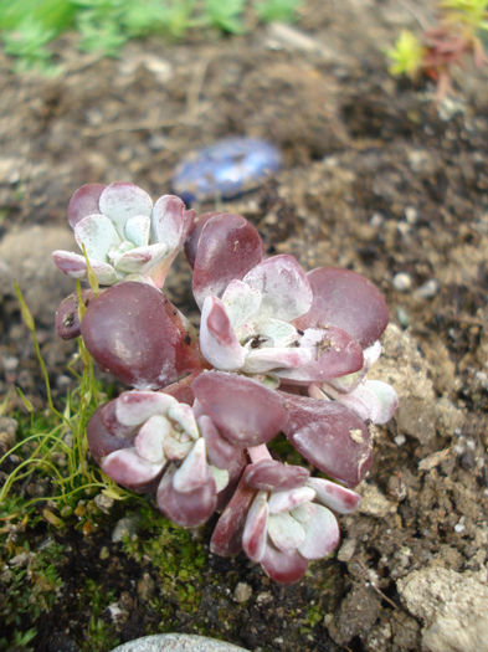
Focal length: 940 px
How wide is the purple leaf at pixel <139, 337> from the gripper's point of view, in cm? Number only.
=> 2.0
What would you say the width of the succulent rosette at pixel <229, 374> is, in cm? Number only.
=> 5.4
Work out how far the white powdery leaf at pixel <219, 337> is from the camera's viewpoint. (in cm) Number only.
=> 15.0
